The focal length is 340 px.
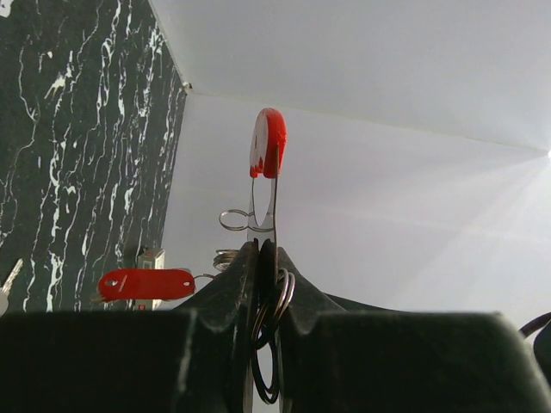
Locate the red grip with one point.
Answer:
(268,146)

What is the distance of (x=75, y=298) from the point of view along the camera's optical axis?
0.393 metres

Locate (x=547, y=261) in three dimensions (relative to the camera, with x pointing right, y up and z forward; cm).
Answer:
(68.3, -13.0, 81.7)

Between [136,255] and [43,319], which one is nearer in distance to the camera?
[43,319]

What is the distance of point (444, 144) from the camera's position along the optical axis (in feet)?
2.830

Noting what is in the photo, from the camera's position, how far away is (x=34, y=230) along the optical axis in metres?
0.305

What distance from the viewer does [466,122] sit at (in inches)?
31.42

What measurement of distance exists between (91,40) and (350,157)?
627 mm

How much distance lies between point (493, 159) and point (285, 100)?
0.558 metres

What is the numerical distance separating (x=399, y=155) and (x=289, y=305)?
2.784 ft

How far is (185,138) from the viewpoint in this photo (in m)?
0.808

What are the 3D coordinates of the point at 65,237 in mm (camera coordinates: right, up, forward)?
(-217, -30, 355)

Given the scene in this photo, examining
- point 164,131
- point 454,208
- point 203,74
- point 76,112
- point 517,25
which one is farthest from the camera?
point 454,208

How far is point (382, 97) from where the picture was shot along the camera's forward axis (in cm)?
74.9

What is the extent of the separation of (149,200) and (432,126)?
0.694 meters

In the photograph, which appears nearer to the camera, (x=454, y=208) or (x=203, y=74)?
(x=203, y=74)

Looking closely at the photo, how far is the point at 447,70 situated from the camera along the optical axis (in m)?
0.623

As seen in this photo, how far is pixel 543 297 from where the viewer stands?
31.53 inches
